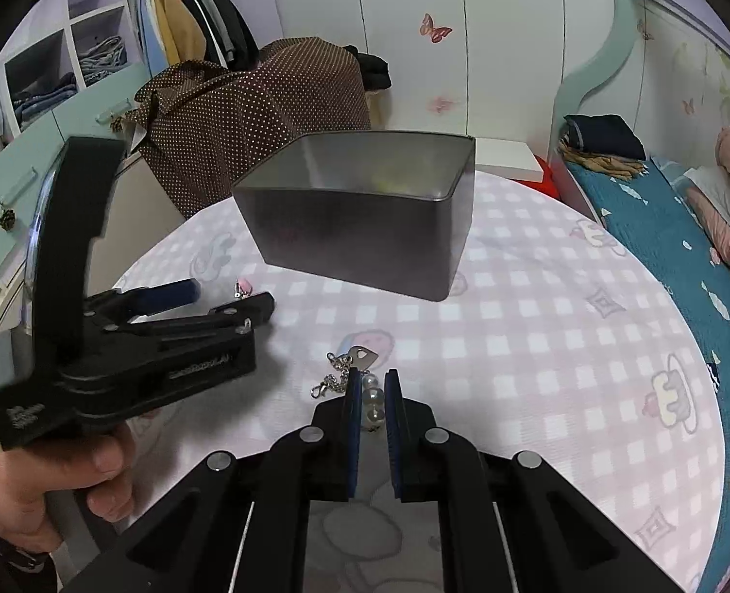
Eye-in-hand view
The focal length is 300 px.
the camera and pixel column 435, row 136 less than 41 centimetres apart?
Yep.
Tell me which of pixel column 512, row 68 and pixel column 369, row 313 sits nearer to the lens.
pixel column 369, row 313
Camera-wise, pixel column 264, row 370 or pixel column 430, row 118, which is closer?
pixel column 264, row 370
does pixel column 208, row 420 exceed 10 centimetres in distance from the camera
Yep.
